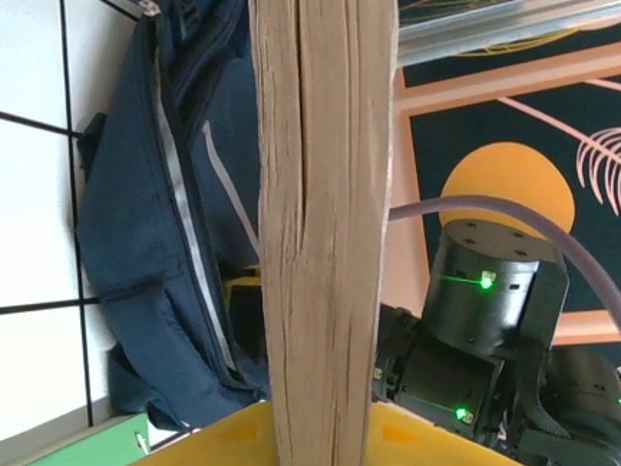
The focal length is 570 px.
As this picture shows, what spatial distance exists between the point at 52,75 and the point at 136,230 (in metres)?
0.108

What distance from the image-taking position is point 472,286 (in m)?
0.282

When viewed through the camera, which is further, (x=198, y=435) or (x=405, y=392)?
(x=405, y=392)

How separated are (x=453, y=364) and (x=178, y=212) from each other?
172mm

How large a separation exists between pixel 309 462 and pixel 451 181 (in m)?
0.791

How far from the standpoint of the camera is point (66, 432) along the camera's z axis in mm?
303

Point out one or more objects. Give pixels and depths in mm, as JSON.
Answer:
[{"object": "bag", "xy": [158, 211], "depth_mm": 308}]

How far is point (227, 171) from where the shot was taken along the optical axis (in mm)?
385

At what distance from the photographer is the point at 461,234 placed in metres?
0.296

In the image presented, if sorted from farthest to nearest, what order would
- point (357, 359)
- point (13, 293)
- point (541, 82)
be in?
1. point (541, 82)
2. point (13, 293)
3. point (357, 359)

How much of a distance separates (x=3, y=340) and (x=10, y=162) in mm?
91

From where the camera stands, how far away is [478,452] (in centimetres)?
7.4

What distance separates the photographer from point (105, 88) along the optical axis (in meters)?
0.368

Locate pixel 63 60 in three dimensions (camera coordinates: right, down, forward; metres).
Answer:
(-0.147, -0.103, 0.335)

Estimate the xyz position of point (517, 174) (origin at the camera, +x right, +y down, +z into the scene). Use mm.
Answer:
(289, -82, 796)

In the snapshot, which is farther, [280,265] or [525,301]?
[525,301]

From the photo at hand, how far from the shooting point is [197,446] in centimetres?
7.6

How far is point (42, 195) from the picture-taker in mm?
309
